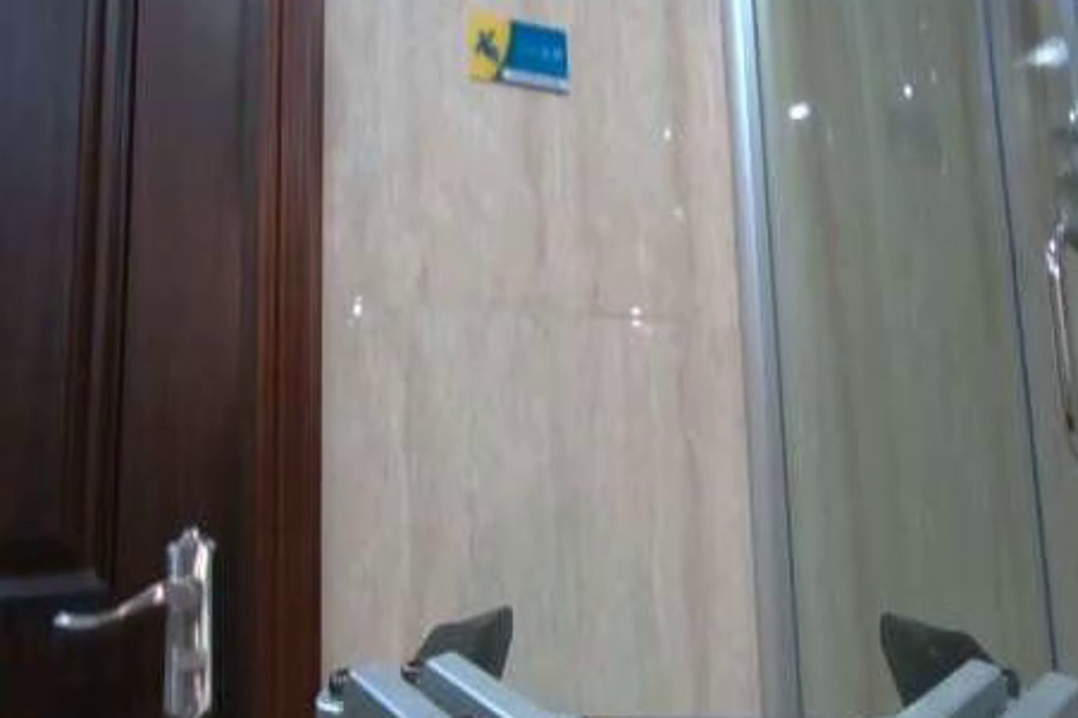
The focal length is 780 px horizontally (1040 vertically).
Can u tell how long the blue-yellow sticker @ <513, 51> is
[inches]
4.6 in
